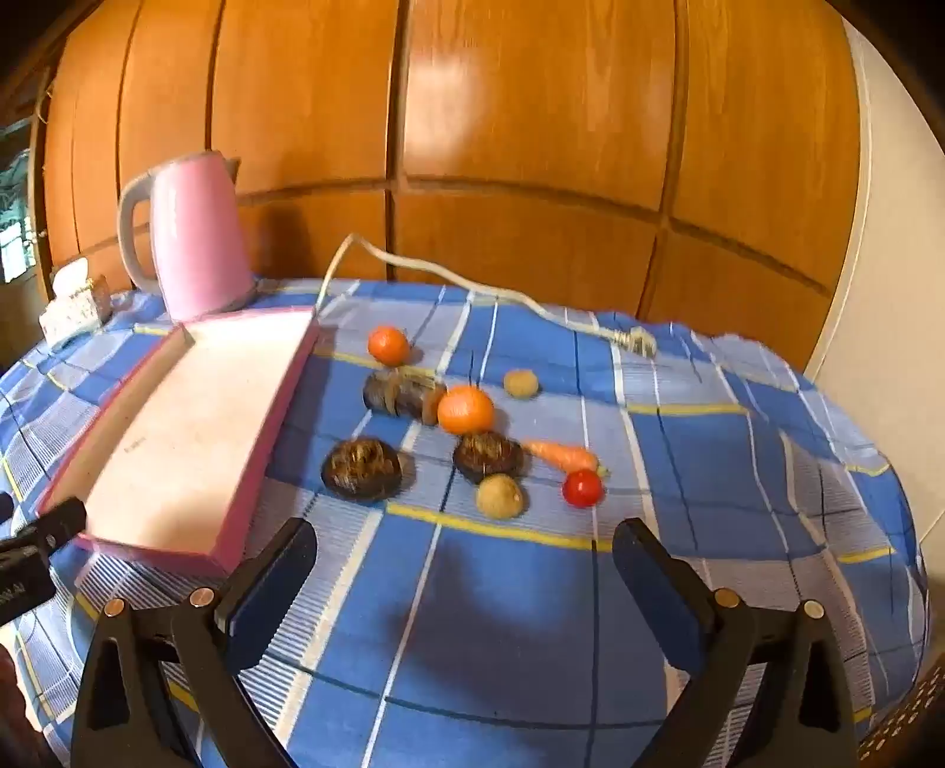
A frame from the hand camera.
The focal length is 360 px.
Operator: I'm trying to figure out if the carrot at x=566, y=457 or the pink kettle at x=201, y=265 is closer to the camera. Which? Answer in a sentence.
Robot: Measured from the camera, the closer of the carrot at x=566, y=457 and the pink kettle at x=201, y=265 is the carrot.
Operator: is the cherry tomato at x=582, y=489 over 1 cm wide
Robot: Yes.
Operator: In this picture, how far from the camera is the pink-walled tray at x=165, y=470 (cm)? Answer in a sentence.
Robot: The estimated depth of the pink-walled tray at x=165, y=470 from the camera is 19.9 cm.
